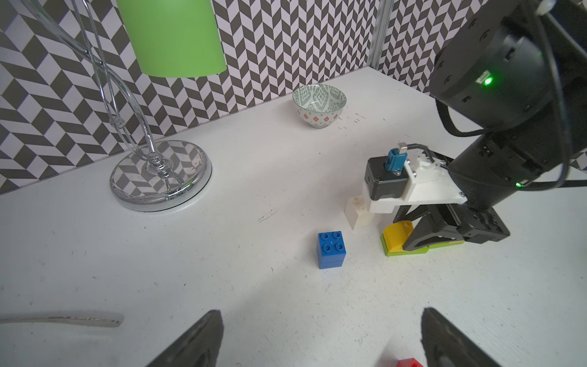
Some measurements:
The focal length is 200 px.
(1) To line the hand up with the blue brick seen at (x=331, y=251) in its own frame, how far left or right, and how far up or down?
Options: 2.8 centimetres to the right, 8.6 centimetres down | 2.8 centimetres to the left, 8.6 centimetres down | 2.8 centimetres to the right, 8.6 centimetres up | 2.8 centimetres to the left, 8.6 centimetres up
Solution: 2.8 centimetres to the right, 8.6 centimetres down
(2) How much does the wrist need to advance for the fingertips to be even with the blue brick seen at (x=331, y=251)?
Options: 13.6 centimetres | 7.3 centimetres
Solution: 13.6 centimetres
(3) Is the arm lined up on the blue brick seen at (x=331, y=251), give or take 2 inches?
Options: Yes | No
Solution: No
